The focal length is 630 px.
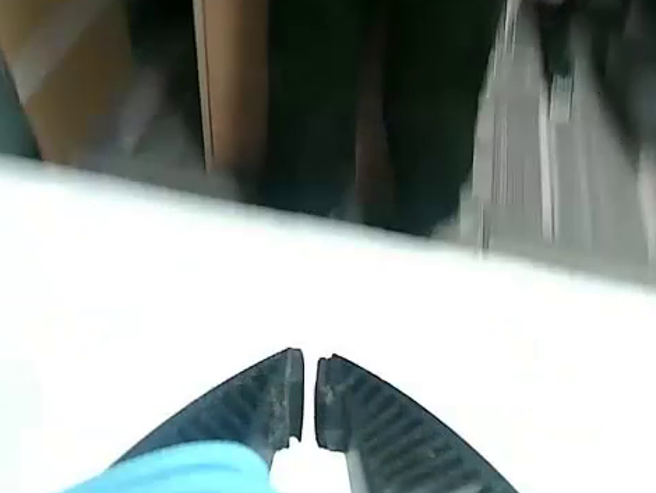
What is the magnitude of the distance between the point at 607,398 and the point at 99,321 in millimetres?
256

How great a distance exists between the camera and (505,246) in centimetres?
130.7

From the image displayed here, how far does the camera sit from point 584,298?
345 millimetres

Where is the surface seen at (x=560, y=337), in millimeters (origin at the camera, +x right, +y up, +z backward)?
(122, -48, -332)

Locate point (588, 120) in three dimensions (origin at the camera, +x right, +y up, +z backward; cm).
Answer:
(62.0, 29.9, -152.7)

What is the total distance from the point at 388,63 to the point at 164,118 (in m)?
0.64

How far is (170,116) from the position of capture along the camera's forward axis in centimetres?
140.6

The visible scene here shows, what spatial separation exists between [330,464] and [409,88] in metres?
0.76

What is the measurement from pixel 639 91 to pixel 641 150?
16.5cm

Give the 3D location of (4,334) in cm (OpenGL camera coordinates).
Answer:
(-15.7, -4.3, -30.7)

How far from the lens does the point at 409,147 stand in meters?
1.06

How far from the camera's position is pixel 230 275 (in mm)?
333

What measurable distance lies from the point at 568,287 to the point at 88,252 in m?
0.26

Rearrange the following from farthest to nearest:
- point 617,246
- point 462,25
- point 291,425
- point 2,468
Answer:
point 617,246
point 462,25
point 2,468
point 291,425

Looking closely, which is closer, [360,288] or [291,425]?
[291,425]

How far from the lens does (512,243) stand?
4.308 feet

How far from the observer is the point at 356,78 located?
0.96 m

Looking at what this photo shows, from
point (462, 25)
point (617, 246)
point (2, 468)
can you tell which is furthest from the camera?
point (617, 246)

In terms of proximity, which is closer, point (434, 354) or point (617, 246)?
point (434, 354)

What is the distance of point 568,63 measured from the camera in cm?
161.8

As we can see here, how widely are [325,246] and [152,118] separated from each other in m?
1.16

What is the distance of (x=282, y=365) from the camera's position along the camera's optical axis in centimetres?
13.0

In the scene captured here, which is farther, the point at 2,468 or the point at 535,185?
the point at 535,185
